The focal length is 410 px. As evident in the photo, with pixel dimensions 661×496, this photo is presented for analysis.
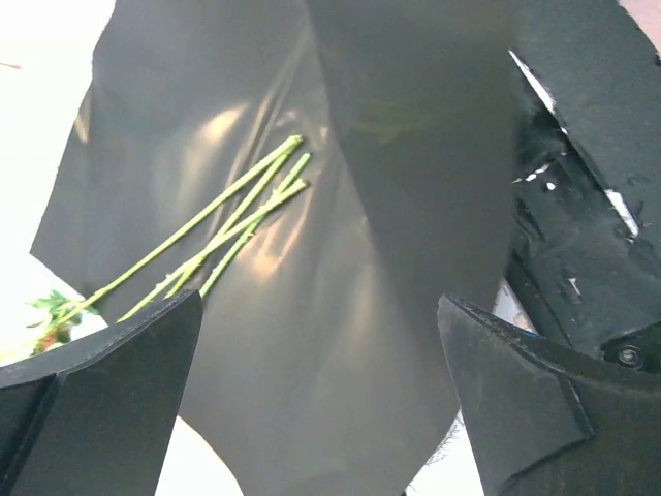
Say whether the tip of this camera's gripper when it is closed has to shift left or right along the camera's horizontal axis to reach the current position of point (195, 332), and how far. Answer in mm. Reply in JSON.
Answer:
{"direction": "left", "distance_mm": 45}

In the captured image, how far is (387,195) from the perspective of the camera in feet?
0.99

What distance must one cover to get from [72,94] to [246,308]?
36.3 centimetres

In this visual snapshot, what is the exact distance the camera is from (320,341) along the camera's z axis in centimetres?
33.3

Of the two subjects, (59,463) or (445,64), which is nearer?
(59,463)

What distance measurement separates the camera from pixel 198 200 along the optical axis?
1.302 ft

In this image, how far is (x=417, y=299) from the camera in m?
0.29

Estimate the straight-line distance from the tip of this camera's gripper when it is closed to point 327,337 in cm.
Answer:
18.7

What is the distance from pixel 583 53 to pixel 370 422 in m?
0.28

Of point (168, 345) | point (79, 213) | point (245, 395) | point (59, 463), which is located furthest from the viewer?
point (79, 213)

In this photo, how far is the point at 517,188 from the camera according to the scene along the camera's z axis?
25.9cm

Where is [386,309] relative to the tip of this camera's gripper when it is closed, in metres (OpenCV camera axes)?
(0.050, 0.025, 0.154)

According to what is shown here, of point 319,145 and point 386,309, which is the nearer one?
point 386,309

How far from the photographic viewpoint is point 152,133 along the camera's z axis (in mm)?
424

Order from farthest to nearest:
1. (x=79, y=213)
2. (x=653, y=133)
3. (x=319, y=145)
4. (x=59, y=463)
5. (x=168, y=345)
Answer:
(x=79, y=213), (x=319, y=145), (x=653, y=133), (x=168, y=345), (x=59, y=463)

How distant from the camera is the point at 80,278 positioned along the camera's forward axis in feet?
1.67

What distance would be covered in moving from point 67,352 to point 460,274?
24.0 cm

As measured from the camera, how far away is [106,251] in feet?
1.57

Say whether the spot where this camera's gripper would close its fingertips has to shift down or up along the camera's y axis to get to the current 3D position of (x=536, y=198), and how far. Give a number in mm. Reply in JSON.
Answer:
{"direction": "up", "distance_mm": 51}

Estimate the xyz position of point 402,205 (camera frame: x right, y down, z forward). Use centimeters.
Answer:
(5.8, -3.4, 29.5)

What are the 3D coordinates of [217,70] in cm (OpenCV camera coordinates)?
(-9.8, -16.8, 37.5)

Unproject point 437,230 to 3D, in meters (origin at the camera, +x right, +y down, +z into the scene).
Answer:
(0.080, -0.015, 0.283)

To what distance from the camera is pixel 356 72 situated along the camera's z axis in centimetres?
30.6

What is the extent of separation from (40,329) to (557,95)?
66.1 centimetres

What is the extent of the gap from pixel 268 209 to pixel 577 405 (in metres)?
0.30

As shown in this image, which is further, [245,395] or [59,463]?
[245,395]

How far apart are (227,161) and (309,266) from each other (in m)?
0.13
